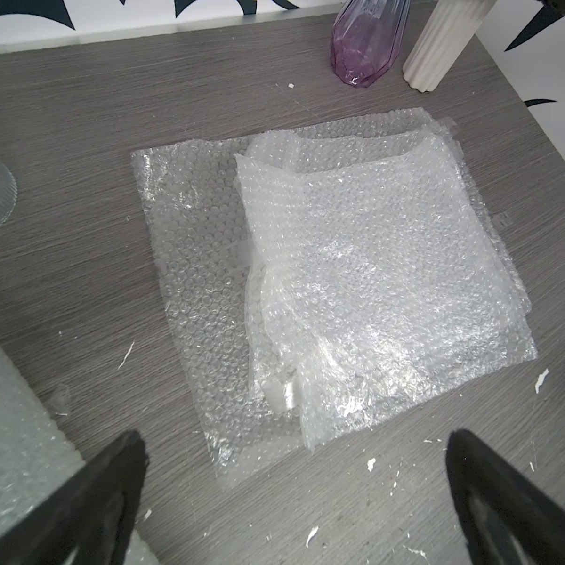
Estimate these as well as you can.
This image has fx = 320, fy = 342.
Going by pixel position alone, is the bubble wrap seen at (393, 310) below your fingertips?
no
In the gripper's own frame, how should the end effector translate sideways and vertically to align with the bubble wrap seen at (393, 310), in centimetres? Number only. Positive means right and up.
(10.9, -9.9)
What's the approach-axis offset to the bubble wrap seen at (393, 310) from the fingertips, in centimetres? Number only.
22.1
